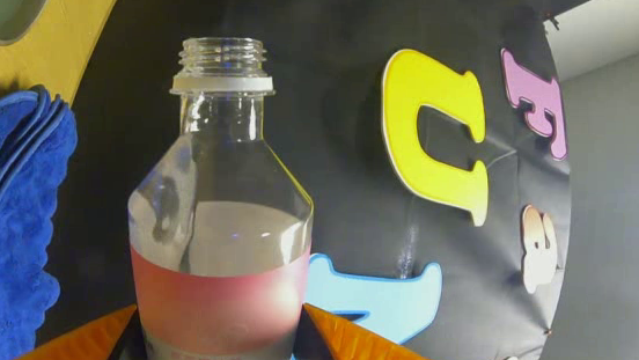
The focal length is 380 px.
- range to point (x=274, y=229): 4.0 in
- camera depth of point (x=278, y=193): 4.2 in
- point (x=518, y=71) z-depth: 37.8 in
- depth order point (x=218, y=112) vs point (x=458, y=286) - farther: Point (x=458, y=286)
- point (x=286, y=342) depth: 4.8 in
- lens-to-point (x=198, y=315) distance: 3.9 in
- d(point (x=458, y=286), point (x=198, y=315)): 26.8 in
- point-to-point distance point (x=274, y=229)–point (x=278, y=193): 0.5 in
